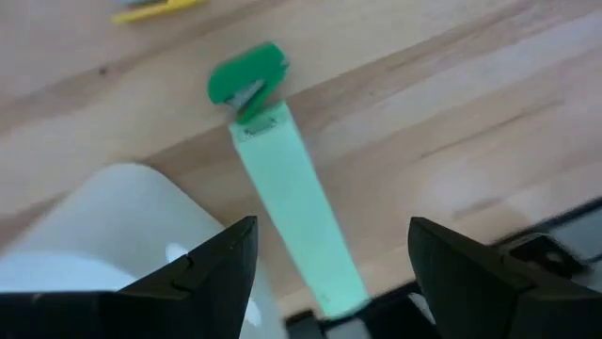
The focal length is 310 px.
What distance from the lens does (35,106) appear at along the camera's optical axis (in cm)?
13.9

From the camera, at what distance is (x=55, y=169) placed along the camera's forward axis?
0.154m

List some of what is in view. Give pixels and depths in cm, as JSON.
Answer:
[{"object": "stapler", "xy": [293, 212], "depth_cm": 14.5}]

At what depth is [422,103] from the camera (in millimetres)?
182

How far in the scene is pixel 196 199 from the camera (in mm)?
179

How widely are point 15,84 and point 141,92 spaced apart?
5.1cm

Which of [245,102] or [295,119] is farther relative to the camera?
[295,119]

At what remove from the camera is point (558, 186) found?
0.244m

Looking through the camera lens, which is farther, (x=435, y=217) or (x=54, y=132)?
(x=435, y=217)

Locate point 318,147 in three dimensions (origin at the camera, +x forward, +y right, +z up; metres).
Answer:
(0.180, 0.009, 0.015)

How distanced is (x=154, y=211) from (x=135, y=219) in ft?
0.047

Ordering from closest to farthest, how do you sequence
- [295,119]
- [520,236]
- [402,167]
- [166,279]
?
[166,279] < [295,119] < [402,167] < [520,236]

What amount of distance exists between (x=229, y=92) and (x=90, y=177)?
0.087 meters

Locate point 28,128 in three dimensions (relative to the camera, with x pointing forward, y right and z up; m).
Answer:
(0.143, -0.130, 0.021)

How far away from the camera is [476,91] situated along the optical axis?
0.613 feet

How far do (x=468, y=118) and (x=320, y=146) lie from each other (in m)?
0.099

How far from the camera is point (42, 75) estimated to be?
134mm

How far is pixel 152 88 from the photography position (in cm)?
14.7
